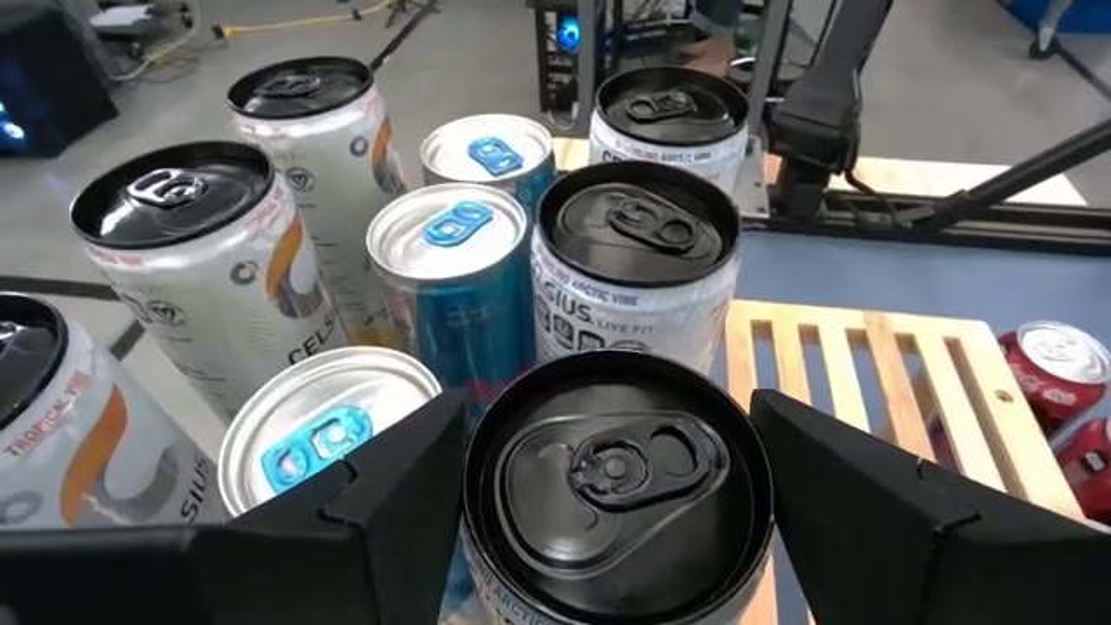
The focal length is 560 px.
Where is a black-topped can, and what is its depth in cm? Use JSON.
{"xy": [618, 471], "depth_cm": 9.4}
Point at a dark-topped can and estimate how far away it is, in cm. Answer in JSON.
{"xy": [637, 224], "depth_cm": 15.2}
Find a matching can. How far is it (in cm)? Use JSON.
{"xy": [448, 233], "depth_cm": 18.3}
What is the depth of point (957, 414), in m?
0.292
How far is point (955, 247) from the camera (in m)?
0.636
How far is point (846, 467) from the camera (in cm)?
7.5
